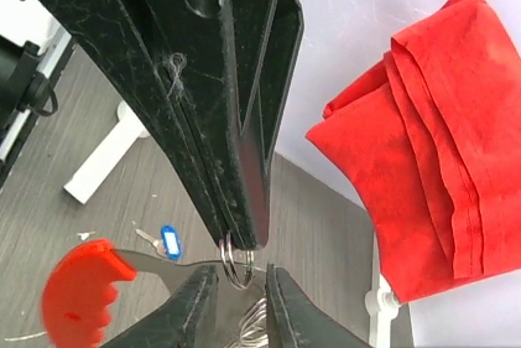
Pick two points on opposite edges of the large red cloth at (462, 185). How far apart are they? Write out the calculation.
Actual size ≈ 29.6 cm
Endpoints: (389, 53), (510, 270)
Size in the image = √((510 - 389)² + (270 - 53)²) = 248 px
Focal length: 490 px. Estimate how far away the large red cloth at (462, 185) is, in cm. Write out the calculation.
Distance from the camera = focal length × actual size / size in the image = 490 × 29.6 / 248 = 58.5 cm
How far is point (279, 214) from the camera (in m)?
0.789
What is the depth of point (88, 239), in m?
0.554
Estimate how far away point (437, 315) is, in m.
0.876
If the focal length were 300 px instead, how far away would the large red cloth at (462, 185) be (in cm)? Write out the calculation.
Distance from the camera = focal length × actual size / size in the image = 300 × 29.6 / 248 = 35.8 cm
